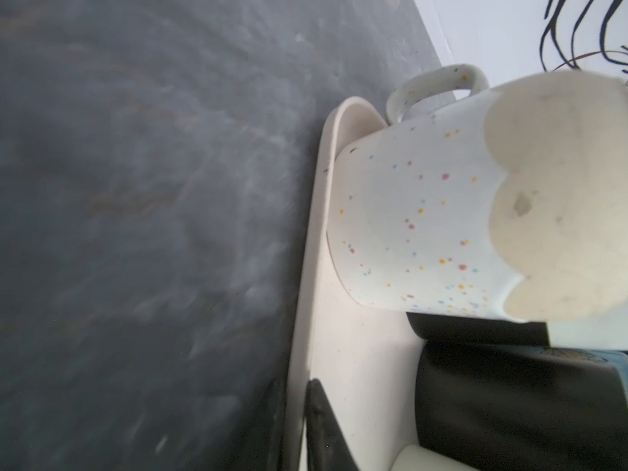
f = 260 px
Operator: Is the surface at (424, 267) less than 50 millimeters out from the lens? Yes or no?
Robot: no
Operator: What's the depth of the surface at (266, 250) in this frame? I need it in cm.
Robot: It's about 10 centimeters away.
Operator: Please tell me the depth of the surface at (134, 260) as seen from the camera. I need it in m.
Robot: Roughly 0.07 meters from the viewpoint.
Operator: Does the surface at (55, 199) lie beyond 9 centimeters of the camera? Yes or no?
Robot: no
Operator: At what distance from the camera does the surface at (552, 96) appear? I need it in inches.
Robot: About 3 inches from the camera.
